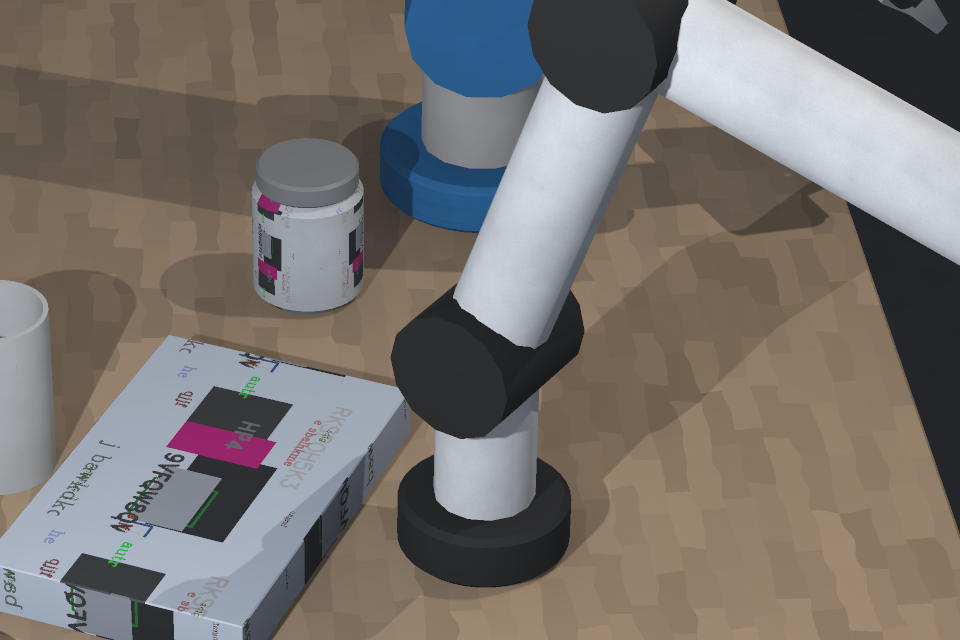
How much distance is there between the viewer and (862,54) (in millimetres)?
4490

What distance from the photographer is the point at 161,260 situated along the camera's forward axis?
234.5 centimetres

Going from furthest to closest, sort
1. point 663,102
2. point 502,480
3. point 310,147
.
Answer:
1. point 663,102
2. point 310,147
3. point 502,480

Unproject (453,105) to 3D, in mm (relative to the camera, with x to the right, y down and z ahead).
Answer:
(-17, -140, 2362)

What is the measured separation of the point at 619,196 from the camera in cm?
242.4

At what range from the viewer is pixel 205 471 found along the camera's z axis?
209.2 cm

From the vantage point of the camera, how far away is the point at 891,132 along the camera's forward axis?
5.954ft

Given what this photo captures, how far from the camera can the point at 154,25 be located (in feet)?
8.57

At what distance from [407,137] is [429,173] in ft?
0.16

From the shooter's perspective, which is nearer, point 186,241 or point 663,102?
point 186,241

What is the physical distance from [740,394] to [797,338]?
7.5 cm

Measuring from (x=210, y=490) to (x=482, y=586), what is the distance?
167 mm

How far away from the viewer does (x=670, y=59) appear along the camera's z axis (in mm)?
1827

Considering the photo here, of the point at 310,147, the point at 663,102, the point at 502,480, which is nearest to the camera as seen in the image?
the point at 502,480

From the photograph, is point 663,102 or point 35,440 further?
point 663,102

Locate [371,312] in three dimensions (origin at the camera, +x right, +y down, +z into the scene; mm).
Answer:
(-69, -5, 2298)

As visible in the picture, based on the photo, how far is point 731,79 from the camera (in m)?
1.82

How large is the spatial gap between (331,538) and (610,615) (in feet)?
0.56

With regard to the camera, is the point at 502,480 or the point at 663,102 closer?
the point at 502,480

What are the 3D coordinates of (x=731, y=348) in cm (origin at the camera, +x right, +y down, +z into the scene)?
(15.8, 1.8, 227.1)

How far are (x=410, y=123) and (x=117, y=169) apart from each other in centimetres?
20.1

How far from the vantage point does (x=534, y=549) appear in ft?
6.73

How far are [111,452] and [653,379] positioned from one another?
35.1 centimetres
